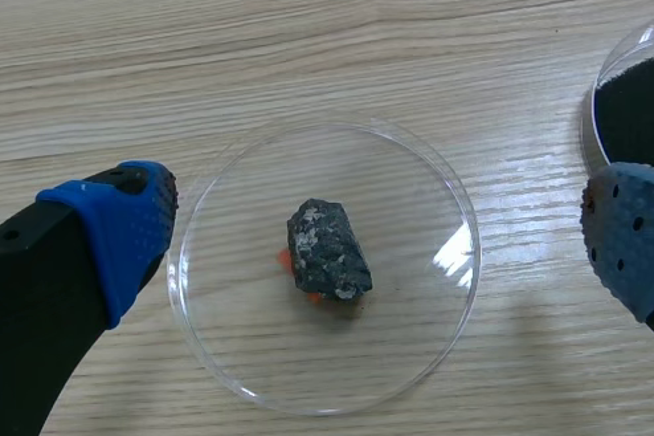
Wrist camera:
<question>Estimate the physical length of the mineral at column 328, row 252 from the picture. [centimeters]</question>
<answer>3.0cm.</answer>
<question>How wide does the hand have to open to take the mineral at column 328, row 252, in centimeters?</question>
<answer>2.0cm.</answer>
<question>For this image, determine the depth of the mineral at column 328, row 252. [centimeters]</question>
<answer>14.1cm.</answer>
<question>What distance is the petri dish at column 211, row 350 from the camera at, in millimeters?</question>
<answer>151mm.</answer>
